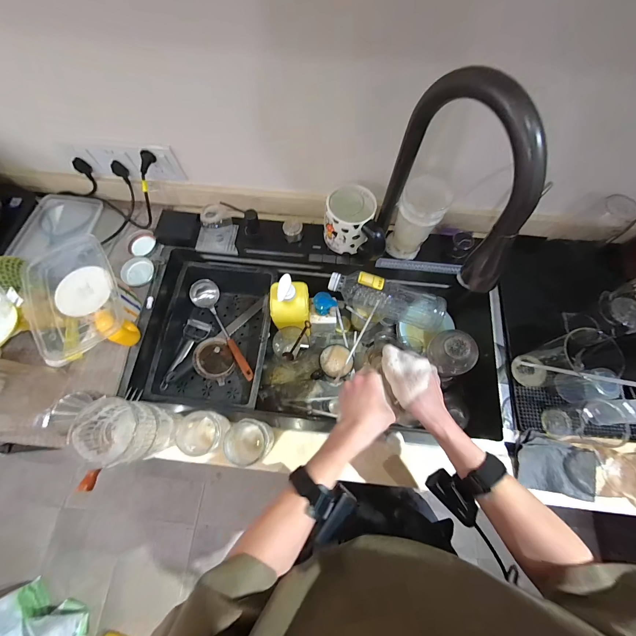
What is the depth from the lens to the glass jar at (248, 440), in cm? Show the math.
Edge pixels: (222, 442), (273, 442)
Physical size across the line of sight ≈ 8.8 cm
Size in the image = 273 - 222 = 51 px
Focal length ≈ 290 px
Distance = focal length · physical size / size in the image = 290 · 8.8 / 51 = 50.0 cm
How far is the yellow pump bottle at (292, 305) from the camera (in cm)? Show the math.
Edge pixels: (286, 273), (286, 328)
Physical size across the line of sight ≈ 12.4 cm
Size in the image = 328 - 273 = 55 px
Distance = focal length · physical size / size in the image = 290 · 12.4 / 55 = 65.4 cm
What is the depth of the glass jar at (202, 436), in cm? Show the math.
Edge pixels: (176, 428), (229, 428)
Physical size across the line of sight ≈ 8.9 cm
Size in the image = 229 - 176 = 53 px
Distance = focal length · physical size / size in the image = 290 · 8.9 / 53 = 48.7 cm
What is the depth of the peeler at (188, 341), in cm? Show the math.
Edge pixels: (211, 325), (160, 389)
Physical size across the line of sight ≈ 19.3 cm
Size in the image = √((211 - 160)² + (389 - 325)²) = 82 px
Distance = focal length · physical size / size in the image = 290 · 19.3 / 82 = 68.3 cm
